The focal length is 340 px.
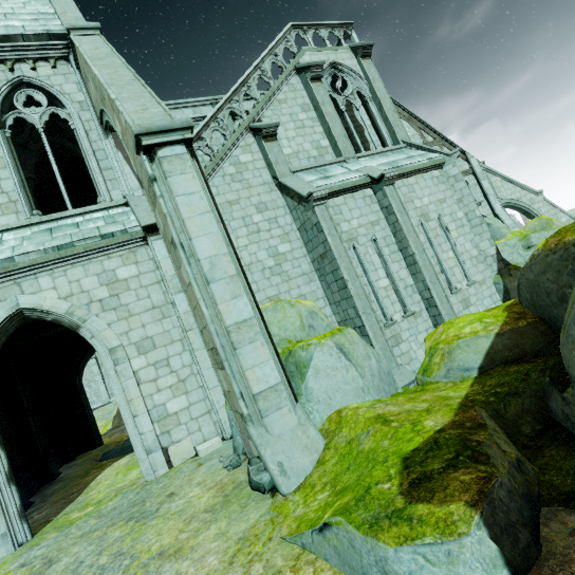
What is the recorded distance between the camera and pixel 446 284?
43.1 ft

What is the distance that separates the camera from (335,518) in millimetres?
2931

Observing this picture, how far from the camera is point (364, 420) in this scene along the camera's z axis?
4648mm

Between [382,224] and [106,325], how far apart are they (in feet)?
31.9

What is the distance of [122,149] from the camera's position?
9794mm

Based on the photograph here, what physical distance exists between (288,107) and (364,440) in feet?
43.3

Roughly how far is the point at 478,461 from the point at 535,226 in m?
16.4

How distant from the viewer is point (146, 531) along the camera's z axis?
202 inches

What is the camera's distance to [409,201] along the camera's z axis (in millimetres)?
13485

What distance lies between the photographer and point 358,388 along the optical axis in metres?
5.90

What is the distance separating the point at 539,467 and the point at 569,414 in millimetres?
703

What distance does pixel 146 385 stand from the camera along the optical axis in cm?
822

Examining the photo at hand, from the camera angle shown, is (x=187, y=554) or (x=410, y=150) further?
(x=410, y=150)

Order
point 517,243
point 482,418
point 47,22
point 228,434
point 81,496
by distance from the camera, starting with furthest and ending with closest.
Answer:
1. point 517,243
2. point 47,22
3. point 81,496
4. point 228,434
5. point 482,418

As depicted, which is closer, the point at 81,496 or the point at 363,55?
the point at 81,496

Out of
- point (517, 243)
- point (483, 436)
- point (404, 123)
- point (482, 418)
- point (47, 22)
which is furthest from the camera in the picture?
point (404, 123)

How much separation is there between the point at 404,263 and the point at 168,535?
10846 millimetres

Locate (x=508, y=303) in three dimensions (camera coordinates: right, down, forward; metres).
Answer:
(4.69, 0.35, 7.37)

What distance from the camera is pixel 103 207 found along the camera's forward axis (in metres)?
9.33

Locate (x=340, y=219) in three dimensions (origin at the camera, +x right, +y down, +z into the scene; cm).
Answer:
(187, -241, 1207)

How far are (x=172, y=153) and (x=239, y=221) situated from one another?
20.8ft

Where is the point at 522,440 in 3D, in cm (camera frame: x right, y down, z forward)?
(279, 182, 412)

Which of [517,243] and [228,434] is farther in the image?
[517,243]
